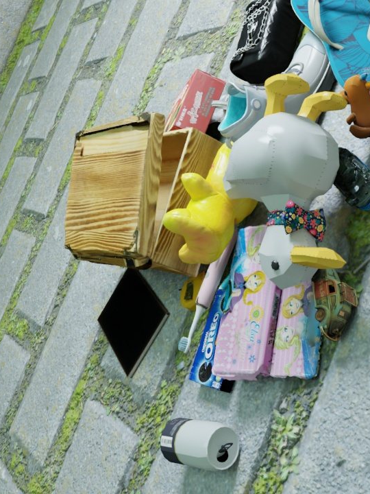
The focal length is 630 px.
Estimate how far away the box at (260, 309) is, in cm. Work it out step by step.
Endpoints: (264, 225), (245, 379)
True size ~ 21.9 cm
Size in pixels = sqrt((264 - 245)**2 + (379 - 225)**2) = 155 px
Depth = focal length * true size / size in pixels = 630 * 21.9 / 155 = 89.0 cm
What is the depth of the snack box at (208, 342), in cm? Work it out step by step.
Endpoints: (227, 280), (196, 382)
True size ~ 16.3 cm
Size in pixels = sqrt((227 - 196)**2 + (382 - 280)**2) = 107 px
Depth = focal length * true size / size in pixels = 630 * 16.3 / 107 = 96.0 cm
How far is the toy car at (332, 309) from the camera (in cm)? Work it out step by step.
Endpoints: (332, 269), (337, 340)
True size ~ 9.2 cm
Size in pixels = sqrt((337 - 332)**2 + (340 - 269)**2) = 71 px
Depth = focal length * true size / size in pixels = 630 * 9.2 / 71 = 81.6 cm
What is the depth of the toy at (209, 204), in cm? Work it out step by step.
Endpoints: (179, 259), (257, 201)
True size ~ 14.8 cm
Size in pixels = sqrt((257 - 179)**2 + (259 - 201)**2) = 97 px
Depth = focal length * true size / size in pixels = 630 * 14.8 / 97 = 96.1 cm
